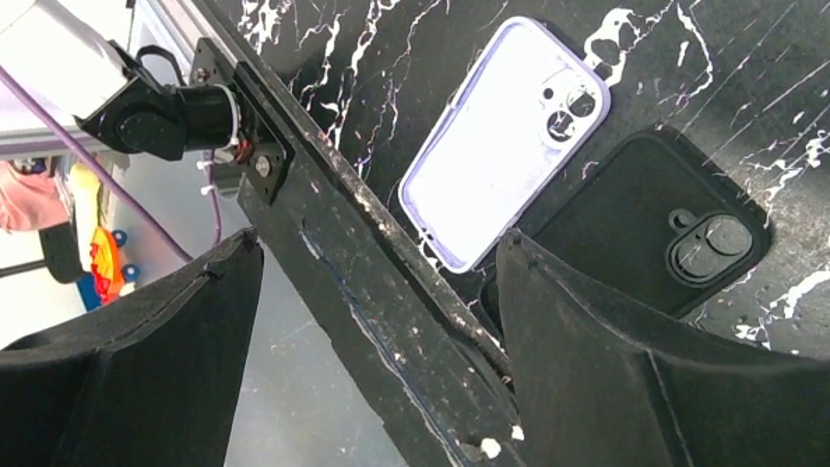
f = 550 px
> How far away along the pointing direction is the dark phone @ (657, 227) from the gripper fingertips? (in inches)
Approximately 2.5 inches
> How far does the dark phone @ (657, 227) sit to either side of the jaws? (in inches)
Right by 5.1 inches
